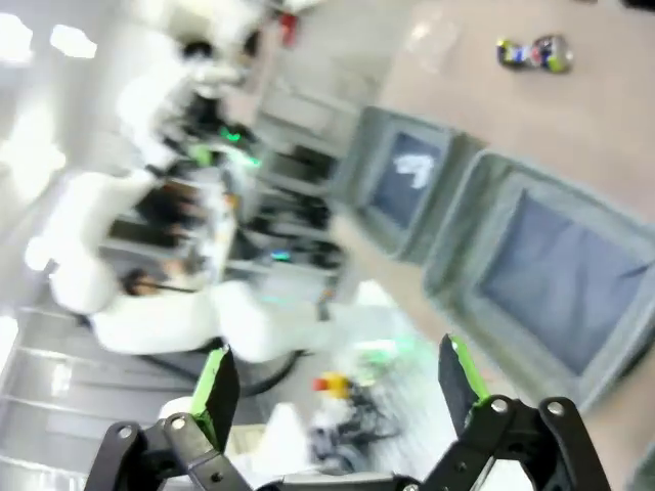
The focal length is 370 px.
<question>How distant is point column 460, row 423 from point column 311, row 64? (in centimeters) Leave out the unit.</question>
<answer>427</answer>
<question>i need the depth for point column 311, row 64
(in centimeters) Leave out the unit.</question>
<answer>379</answer>
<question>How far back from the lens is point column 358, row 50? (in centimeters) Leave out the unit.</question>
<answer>288</answer>
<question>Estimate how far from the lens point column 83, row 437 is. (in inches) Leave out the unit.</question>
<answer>95</answer>
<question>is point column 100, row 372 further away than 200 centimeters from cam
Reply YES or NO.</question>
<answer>YES</answer>
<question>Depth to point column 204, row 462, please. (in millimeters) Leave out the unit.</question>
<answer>80</answer>
